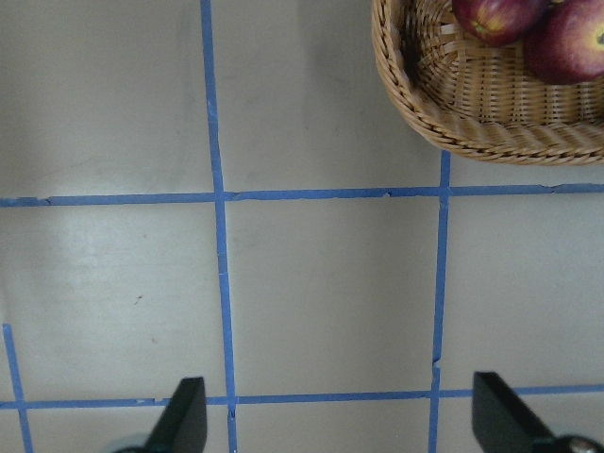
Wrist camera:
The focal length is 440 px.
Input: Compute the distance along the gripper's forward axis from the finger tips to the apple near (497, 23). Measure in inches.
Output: 9.3
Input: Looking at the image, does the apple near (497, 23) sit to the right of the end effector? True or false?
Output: true
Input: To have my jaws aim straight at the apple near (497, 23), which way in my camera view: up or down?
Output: up
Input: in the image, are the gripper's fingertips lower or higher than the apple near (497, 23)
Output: lower
